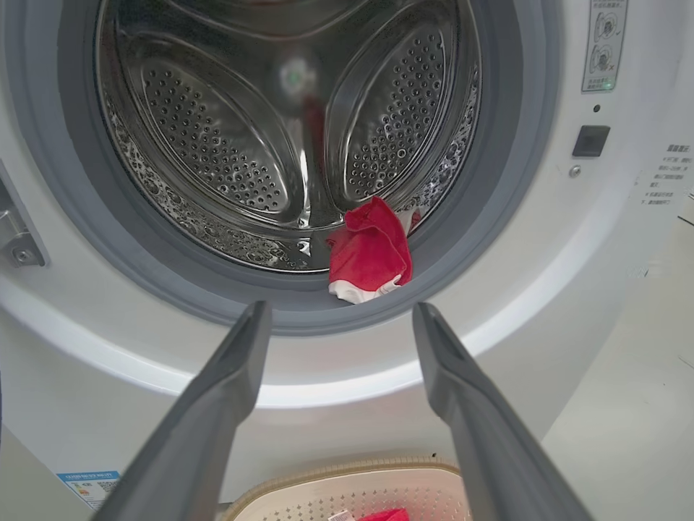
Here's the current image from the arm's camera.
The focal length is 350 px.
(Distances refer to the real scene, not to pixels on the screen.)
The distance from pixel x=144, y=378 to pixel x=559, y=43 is 38.0 cm.
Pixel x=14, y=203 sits 21.0 cm from the camera.
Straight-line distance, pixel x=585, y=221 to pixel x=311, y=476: 36.3 cm.
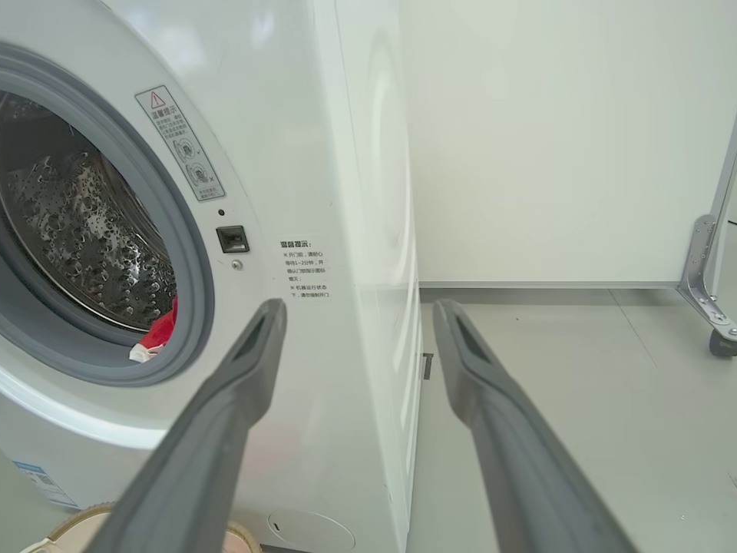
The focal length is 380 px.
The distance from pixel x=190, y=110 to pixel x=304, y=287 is 14.1 cm.
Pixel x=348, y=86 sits 26.2 cm from the camera.
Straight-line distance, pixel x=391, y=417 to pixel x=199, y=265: 24.1 cm.
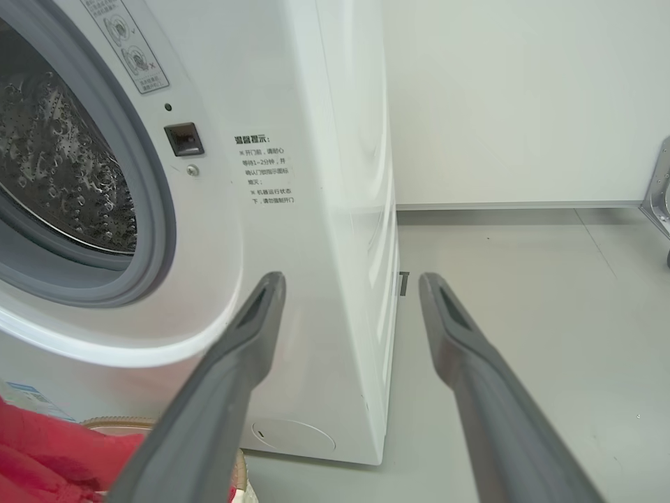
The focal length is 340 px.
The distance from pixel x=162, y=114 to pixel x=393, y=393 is 53.3 cm.
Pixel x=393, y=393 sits 58.6 cm from the camera.
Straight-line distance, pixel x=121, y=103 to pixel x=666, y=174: 103.9 cm.
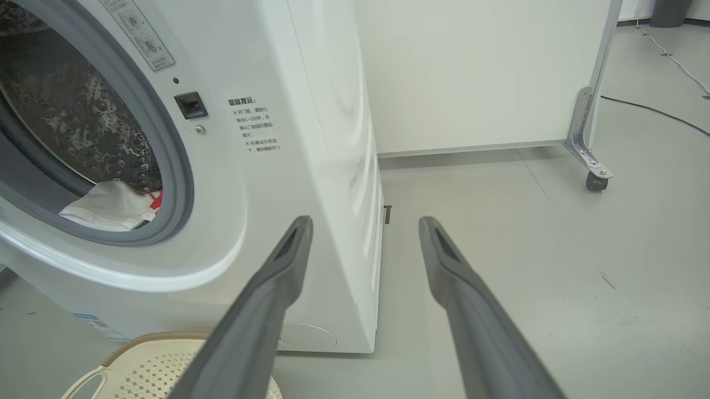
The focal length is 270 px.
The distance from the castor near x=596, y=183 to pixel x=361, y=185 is 70.3 cm.
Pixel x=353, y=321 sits 42.3 cm from the camera.
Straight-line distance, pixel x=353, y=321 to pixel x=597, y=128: 122.9 cm.
